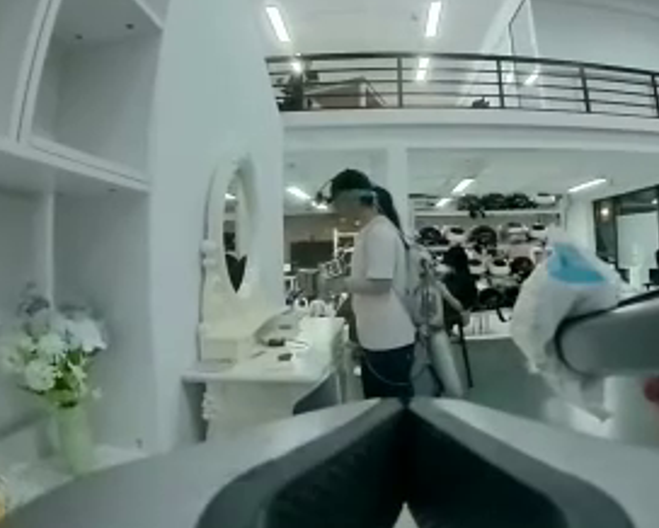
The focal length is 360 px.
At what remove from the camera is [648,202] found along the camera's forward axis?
4.882 metres

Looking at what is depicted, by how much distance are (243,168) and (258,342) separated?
0.799 m

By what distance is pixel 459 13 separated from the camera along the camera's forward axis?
14.277 feet

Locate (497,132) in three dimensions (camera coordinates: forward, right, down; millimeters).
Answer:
(3918, 2018, -1588)

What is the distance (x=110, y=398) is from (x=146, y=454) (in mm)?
126

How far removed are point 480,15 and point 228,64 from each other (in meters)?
4.731

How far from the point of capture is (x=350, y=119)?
4.086m

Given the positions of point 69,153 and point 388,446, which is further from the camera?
point 69,153

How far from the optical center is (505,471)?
6.3 cm

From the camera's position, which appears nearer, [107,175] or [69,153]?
[69,153]

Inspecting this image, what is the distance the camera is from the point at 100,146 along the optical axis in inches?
25.06

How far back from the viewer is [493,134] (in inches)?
154.67

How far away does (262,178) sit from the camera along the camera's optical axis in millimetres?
2110

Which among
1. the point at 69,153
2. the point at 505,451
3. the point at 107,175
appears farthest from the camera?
the point at 107,175

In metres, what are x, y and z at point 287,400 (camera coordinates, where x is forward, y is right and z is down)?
(1.193, -0.144, 0.447)

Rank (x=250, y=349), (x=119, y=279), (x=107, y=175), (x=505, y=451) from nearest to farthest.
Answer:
1. (x=505, y=451)
2. (x=107, y=175)
3. (x=119, y=279)
4. (x=250, y=349)

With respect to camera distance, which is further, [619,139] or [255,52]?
[619,139]

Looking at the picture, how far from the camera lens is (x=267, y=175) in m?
2.206

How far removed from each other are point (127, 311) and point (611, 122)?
17.670 feet

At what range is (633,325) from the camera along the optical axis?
0.363 ft

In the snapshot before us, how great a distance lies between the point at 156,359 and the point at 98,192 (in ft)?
1.043

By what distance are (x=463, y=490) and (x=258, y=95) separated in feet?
7.162

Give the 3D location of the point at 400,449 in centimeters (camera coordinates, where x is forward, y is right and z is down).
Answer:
(9.9, 1.9, 5.3)
